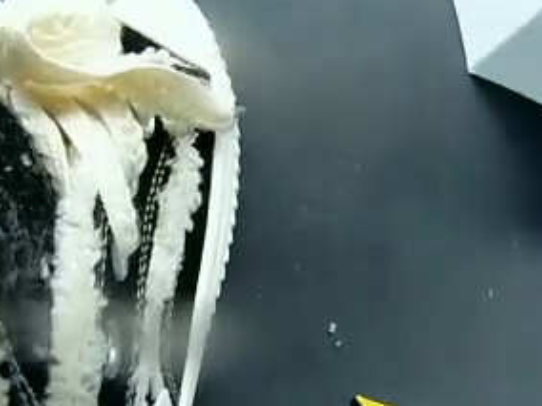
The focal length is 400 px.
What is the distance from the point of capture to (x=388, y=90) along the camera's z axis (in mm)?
173

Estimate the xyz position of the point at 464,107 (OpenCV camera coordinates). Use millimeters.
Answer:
(96, -49, 180)

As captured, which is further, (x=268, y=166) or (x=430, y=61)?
(x=430, y=61)

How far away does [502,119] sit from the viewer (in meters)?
0.18

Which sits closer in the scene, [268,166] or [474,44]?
[268,166]

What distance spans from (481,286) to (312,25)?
13.9 cm

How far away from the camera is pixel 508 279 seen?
16.7 centimetres

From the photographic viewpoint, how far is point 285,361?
0.471 feet

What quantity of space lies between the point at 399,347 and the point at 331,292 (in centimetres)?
3.9

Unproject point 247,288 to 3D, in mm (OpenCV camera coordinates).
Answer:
(-9, 32, 146)

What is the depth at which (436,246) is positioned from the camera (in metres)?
0.16

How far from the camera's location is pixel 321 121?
0.16 metres

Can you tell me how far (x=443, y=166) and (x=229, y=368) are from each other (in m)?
0.13

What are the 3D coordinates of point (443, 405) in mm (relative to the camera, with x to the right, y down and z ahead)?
(80, 84, 151)

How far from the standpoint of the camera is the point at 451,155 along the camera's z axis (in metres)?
0.17

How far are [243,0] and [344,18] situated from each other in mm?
48

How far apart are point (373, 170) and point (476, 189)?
0.06 meters

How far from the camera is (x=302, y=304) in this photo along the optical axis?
14.9 centimetres

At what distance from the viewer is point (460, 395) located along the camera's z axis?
15.3cm

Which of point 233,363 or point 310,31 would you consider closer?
point 233,363
